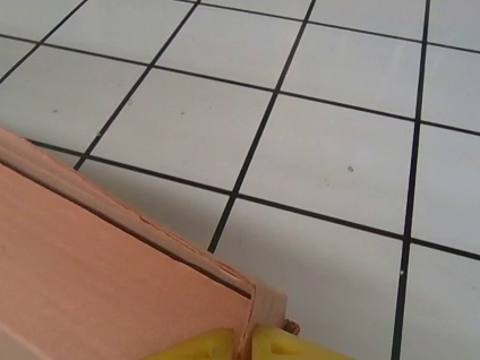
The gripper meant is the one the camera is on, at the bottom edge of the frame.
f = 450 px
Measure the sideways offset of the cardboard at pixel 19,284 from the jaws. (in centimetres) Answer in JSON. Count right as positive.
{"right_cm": -5.6}
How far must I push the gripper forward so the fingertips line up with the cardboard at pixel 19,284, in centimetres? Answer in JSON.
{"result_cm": 2.3}
